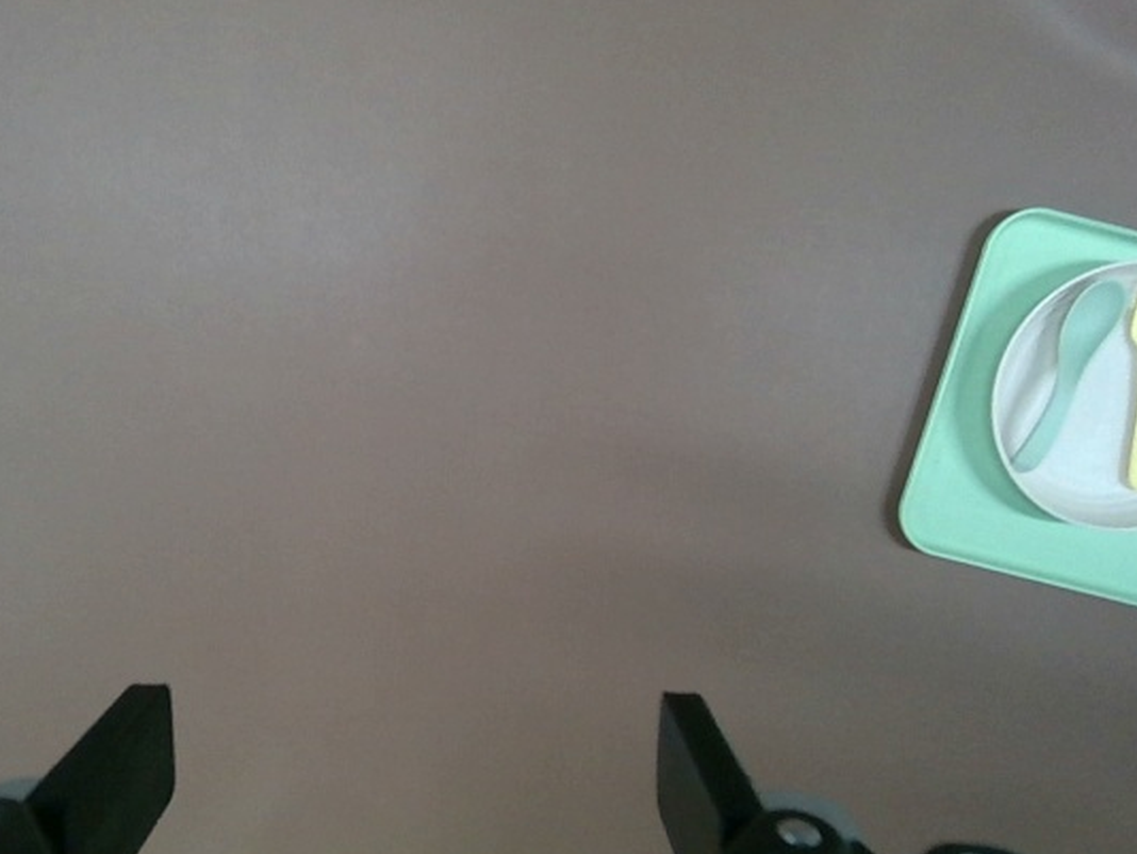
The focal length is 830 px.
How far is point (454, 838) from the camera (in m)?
0.674
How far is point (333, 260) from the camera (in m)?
0.618
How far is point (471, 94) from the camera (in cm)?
60.1
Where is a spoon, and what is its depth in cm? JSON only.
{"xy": [1097, 309], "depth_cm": 60.4}
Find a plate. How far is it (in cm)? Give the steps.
Pixel: (1080, 486)
Opposite edges: (1067, 282), (1067, 520)
Apparent size = 520 - 282 = 238 px
Actual size ≈ 17.9 cm
Depth = focal length × actual size / apparent size = 830 × 17.9 / 238 = 62.4 cm
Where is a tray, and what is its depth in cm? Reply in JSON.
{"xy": [965, 514], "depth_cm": 63.1}
